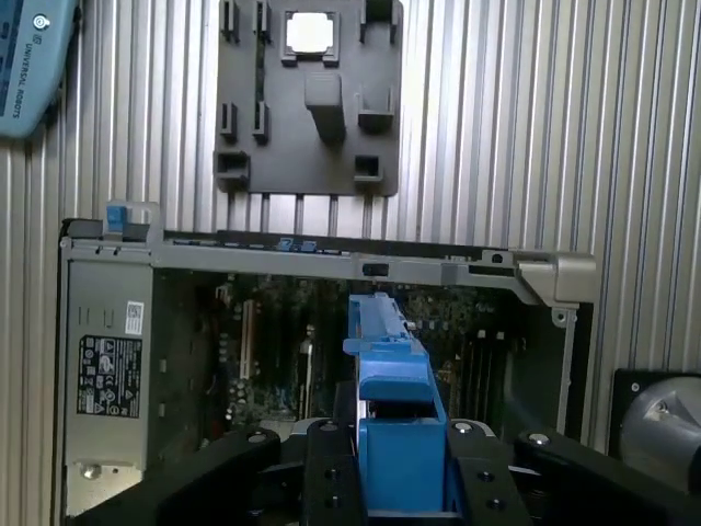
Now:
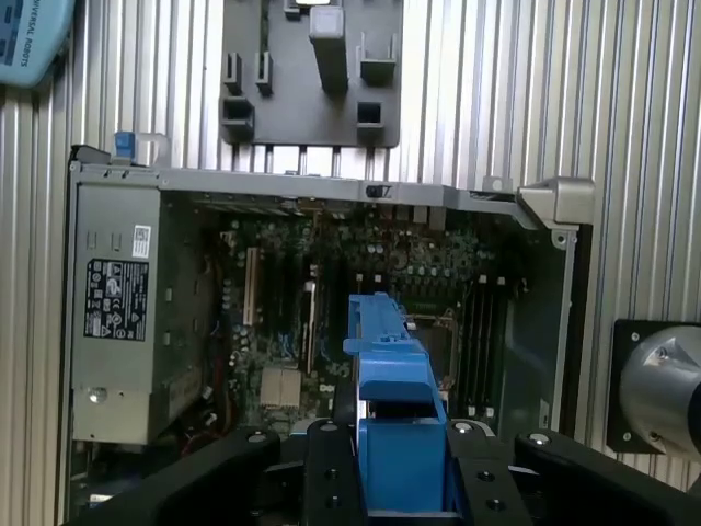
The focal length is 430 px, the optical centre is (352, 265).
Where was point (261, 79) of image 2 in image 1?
[256, 129]
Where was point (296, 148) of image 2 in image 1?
[292, 196]
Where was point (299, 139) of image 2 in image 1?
[296, 189]
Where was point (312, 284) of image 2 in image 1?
[309, 345]
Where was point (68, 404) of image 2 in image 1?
[61, 480]
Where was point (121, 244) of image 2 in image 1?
[113, 321]
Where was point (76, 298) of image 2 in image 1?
[68, 375]
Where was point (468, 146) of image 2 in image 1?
[467, 195]
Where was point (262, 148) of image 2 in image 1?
[258, 196]
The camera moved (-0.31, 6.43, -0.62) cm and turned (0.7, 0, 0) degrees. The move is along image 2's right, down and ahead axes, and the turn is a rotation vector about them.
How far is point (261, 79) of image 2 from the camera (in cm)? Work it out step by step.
Same point in image 1: (256, 129)
Lens distortion: small
With the camera's turn undone = (256, 129) rotated by (-0.7, 0, 0) degrees = (256, 135)
Parallax in y = 135 - 79 = 56 px
Pixels from centre = 135 - 265 = -130 px
Depth = (focal length * move down - pixels from centre * move ahead) / parallax = (430 * 6.43 - (-130) * (-0.62)) / 56 = (2764.9 - 80.6) / 56 = 2684.3 / 56 = 47.9 cm
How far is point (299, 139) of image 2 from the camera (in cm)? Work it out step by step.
Same point in image 1: (296, 189)
Lens distortion: small
With the camera's turn undone = (296, 189) rotated by (-0.7, 0, 0) degrees = (296, 194)
Parallax in y = 194 - 139 = 55 px
Pixels from centre = 194 - 265 = -71 px
Depth = (focal length * move down - pixels from centre * move ahead) / parallax = (430 * 6.43 - (-71) * (-0.62)) / 55 = (2764.9 - 44.02) / 55 = 2720.88 / 55 = 49.5 cm
